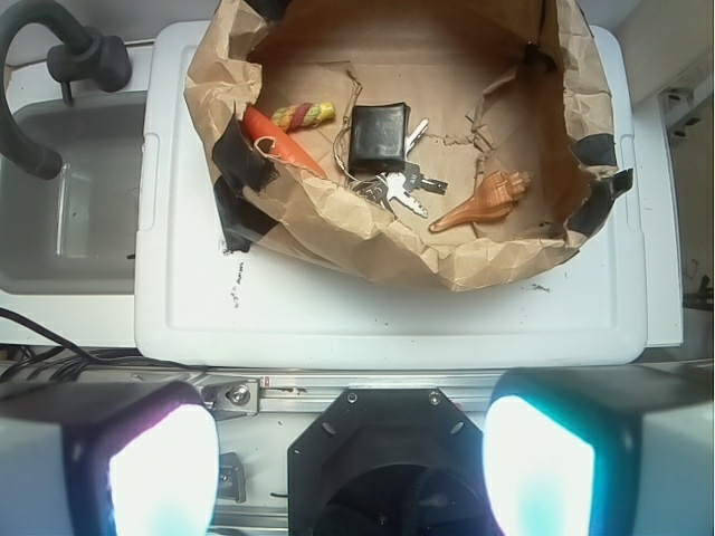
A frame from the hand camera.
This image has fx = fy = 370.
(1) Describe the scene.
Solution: An open brown paper bag with black tape on it sits on a white plastic lid, holding keys, a small black case, a shell-like object and a few other colourful items. A grey sink with a faucet is to the left. Parts of the gripper, with two brightly lit ends, show along the bottom.
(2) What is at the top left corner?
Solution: A dark grey faucet
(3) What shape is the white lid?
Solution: Rectangle with rounded corners
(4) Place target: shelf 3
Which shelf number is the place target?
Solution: The place target is shelf 3.
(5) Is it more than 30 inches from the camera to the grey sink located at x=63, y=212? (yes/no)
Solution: no
